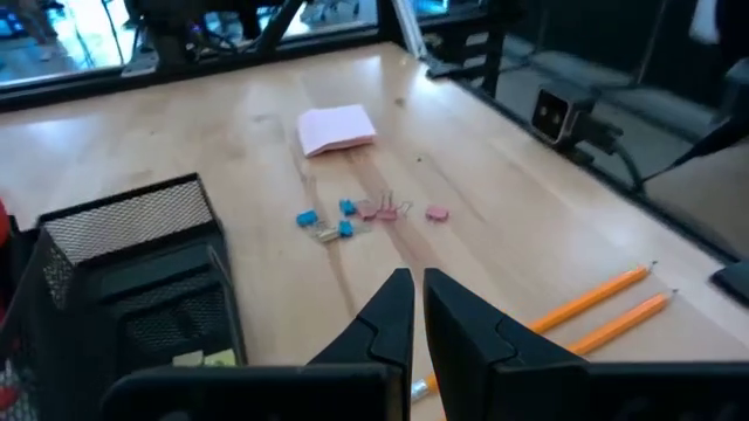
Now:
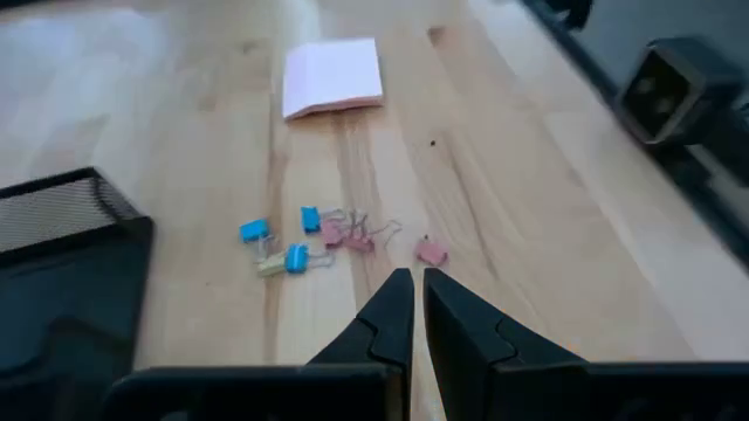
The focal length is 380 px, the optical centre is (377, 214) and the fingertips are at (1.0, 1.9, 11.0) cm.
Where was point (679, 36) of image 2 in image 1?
[554, 79]
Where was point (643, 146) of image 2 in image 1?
[551, 147]
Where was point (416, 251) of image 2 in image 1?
[427, 214]
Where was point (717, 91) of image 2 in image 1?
[582, 105]
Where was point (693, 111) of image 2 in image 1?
[572, 119]
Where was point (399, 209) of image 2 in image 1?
[407, 196]
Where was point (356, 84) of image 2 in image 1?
[356, 129]
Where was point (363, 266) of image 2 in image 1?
[393, 228]
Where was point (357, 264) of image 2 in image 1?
[389, 228]
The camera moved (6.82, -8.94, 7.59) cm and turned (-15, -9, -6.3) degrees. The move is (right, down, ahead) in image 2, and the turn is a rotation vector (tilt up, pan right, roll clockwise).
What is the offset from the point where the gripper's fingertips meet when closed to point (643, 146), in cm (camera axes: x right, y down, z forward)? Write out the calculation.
In image 1: (551, 147)
Lens distortion: small
With the camera's turn undone = (551, 147) rotated by (15, 9, 6.3) degrees = (663, 52)
Disparity in y = 52 - 146 = -94 px
Pixels from centre = 52 - 214 = -162 px
Depth = (focal length · move down - pixels from centre · move ahead) / disparity = (380 · (-8.94) - (-162) · 7.59) / (-94) = (-3397.2 - (-1229.58)) / (-94) = -2167.62 / (-94) = 23.1 cm
Right of the camera = (x - centre x) · depth / focal length = (643 - 377) · 23.1 / 380 = 16.2 cm
Down from the camera = (y - centre y) · depth / focal length = (146 - 214) · 23.1 / 380 = -4.1 cm
From the fingertips = (right, down, depth) - fingertips = (16.2, -4.1, 23.1) - (1.0, 1.9, 11.0) = (15.2, -6.0, 12.1) cm
Is that point where the fingertips would close? no
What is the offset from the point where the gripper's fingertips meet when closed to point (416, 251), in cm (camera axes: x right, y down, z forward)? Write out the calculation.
In image 1: (427, 214)
Lens distortion: small
With the camera's turn undone = (427, 214) rotated by (15, 9, 6.3) degrees = (498, 120)
Disparity in y = 120 - 251 = -131 px
Pixels from centre = 120 - 214 = -94 px
Depth = (focal length · move down - pixels from centre · move ahead) / disparity = (380 · (-8.94) - (-94) · 7.59) / (-131) = (-3397.2 - (-713.46)) / (-131) = -2683.74 / (-131) = 20.5 cm
Right of the camera = (x - centre x) · depth / focal length = (416 - 377) · 20.5 / 380 = 2.1 cm
Down from the camera = (y - centre y) · depth / focal length = (251 - 214) · 20.5 / 380 = 2.0 cm
From the fingertips = (right, down, depth) - fingertips = (2.1, 2.0, 20.5) - (1.0, 1.9, 11.0) = (1.1, 0.1, 9.5) cm
Is that point where the fingertips would close? no
